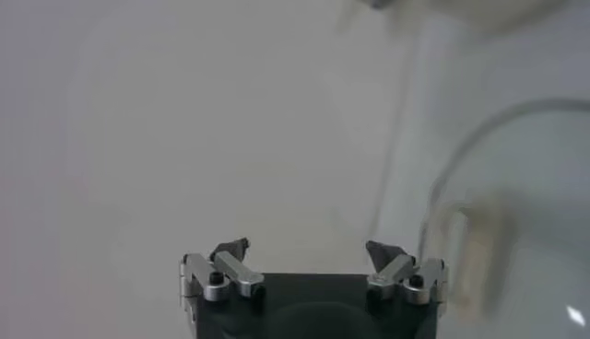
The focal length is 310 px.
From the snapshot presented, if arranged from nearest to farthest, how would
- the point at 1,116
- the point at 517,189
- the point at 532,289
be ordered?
the point at 532,289 → the point at 517,189 → the point at 1,116

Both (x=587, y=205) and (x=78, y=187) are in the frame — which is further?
(x=78, y=187)

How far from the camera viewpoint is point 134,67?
504mm

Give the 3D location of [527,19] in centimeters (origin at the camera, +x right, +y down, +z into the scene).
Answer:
(21.9, -14.5, 28.3)

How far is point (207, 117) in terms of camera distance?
527mm

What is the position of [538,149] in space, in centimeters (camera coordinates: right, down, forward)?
(20.8, -2.1, 25.7)

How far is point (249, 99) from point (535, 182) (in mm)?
416

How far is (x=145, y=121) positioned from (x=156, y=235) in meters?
0.205

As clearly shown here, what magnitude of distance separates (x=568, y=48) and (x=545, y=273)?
181mm

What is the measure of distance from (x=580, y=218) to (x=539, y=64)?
0.139 metres

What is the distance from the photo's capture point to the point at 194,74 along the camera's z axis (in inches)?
20.25

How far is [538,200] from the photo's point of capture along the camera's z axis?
0.251m

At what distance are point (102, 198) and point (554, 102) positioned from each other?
2.074 ft

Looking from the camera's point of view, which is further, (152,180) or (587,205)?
(152,180)

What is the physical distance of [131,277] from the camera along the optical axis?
0.563m

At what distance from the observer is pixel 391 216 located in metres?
0.509

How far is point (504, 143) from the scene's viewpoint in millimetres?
294

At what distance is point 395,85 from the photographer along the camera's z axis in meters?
0.521

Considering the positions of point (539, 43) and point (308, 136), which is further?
point (308, 136)

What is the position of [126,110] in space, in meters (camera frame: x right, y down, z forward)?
(-0.286, -0.109, 0.513)

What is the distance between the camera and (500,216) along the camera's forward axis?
28.8 centimetres

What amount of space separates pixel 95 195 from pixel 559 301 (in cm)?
63.3

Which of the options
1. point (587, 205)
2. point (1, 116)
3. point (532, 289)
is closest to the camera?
point (587, 205)
